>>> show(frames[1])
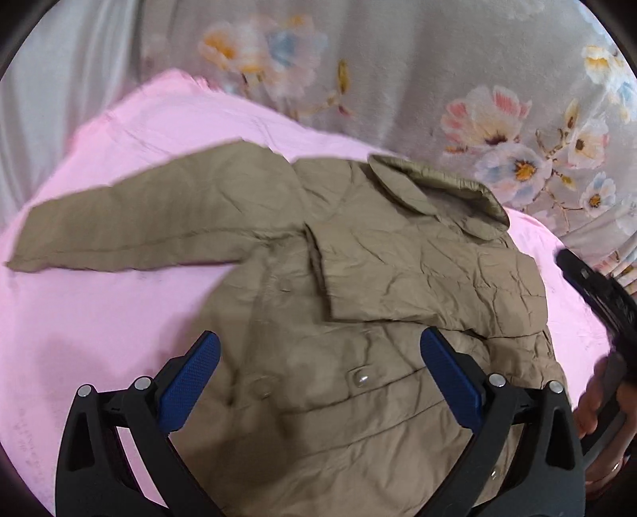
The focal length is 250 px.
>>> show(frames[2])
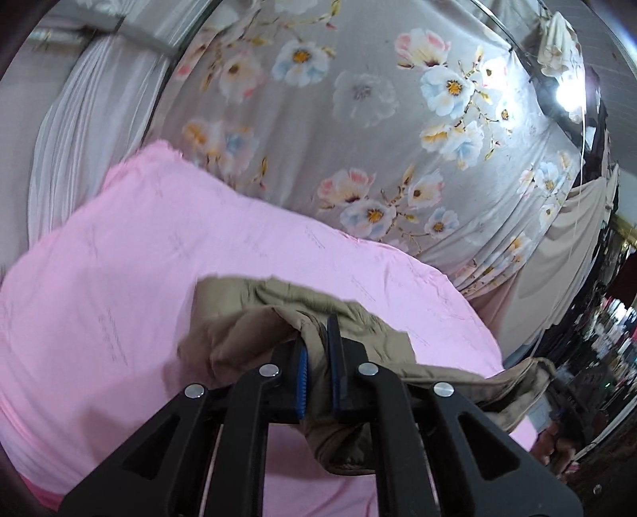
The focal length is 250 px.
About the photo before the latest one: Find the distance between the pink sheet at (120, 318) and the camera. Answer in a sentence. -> It's about 14.1 cm away.
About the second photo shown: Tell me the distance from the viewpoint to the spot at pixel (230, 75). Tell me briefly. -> Around 57.2 cm.
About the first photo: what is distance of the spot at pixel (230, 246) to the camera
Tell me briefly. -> Around 21.0 cm.
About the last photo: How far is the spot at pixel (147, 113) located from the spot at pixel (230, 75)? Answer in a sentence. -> I get 28.1 cm.
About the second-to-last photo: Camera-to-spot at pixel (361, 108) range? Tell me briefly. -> Somewhere near 42.2 cm.
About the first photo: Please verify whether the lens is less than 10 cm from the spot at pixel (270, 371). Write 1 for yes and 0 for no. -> 0
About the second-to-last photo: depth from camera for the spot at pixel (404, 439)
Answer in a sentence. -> It's 13.3 cm away.
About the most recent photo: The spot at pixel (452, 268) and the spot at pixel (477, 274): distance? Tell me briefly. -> Close to 15.1 cm.
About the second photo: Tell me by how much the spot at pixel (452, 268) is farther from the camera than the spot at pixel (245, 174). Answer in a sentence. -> The gap is 29.5 cm.
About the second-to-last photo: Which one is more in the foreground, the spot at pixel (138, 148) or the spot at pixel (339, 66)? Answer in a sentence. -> I'd say the spot at pixel (138, 148).
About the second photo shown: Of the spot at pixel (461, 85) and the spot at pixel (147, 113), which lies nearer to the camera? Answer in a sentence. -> The spot at pixel (147, 113) is in front.
